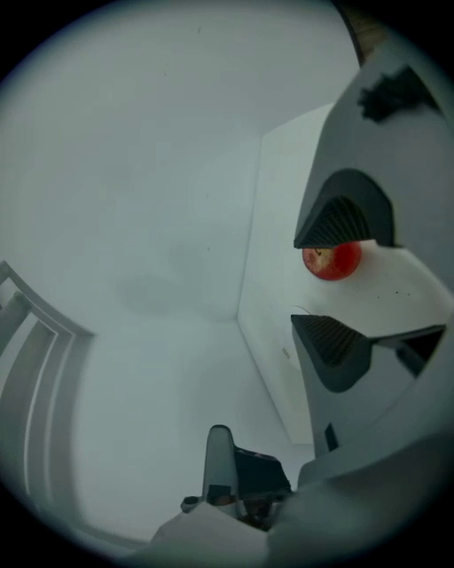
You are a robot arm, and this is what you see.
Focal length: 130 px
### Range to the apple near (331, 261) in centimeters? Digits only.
14.3

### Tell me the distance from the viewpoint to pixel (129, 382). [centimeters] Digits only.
40.4

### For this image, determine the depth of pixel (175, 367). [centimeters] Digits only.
49.5

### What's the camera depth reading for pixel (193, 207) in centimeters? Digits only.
37.0

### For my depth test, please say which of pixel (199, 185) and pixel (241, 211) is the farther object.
pixel (241, 211)

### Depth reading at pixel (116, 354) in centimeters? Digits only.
49.0

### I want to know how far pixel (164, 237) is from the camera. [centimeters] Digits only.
39.6

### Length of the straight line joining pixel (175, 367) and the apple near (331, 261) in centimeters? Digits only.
63.0

